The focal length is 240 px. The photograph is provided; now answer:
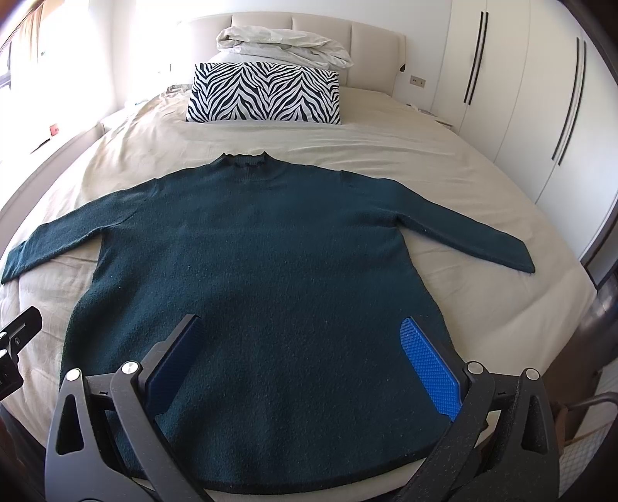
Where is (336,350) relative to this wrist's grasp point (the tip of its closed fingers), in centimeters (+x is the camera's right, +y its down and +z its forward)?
(2.7, 5.1, 5.9)

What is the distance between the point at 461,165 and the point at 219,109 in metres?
0.735

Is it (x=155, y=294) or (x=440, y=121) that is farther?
(x=440, y=121)

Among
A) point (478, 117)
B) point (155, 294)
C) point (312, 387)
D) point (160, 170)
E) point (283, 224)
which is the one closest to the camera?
point (312, 387)

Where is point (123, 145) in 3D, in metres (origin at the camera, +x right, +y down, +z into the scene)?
(-0.495, -0.283, 0.477)

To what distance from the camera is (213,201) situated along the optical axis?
1.054 ft

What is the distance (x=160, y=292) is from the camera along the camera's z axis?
0.685 ft

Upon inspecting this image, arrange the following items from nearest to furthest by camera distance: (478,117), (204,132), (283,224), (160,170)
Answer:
1. (283,224)
2. (160,170)
3. (204,132)
4. (478,117)

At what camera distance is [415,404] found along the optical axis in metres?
0.154

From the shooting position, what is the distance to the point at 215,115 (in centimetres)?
61.5

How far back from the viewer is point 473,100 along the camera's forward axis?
110.1 centimetres

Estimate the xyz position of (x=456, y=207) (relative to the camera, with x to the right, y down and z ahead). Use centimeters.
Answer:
(28.6, -7.4, 37.6)

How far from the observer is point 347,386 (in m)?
0.167

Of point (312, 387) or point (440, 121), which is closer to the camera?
point (312, 387)

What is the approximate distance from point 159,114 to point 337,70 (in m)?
0.680

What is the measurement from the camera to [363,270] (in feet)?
0.824

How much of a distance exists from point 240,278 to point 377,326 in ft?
0.460

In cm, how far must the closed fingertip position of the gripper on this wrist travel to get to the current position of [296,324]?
8.1

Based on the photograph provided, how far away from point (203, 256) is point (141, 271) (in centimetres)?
7.8

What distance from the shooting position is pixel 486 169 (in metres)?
0.574

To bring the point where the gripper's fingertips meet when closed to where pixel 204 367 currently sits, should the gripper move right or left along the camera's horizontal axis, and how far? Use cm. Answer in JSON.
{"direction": "left", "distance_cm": 8.1}

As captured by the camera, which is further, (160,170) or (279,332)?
(160,170)

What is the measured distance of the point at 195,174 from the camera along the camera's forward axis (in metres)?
0.362

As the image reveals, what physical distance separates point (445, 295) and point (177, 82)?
181.3cm

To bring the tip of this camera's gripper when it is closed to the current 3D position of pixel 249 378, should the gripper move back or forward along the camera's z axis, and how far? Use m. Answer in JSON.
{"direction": "forward", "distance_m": 0.035}

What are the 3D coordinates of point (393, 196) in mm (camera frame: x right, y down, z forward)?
(140, -78, 346)

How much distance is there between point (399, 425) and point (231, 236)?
10.34 inches
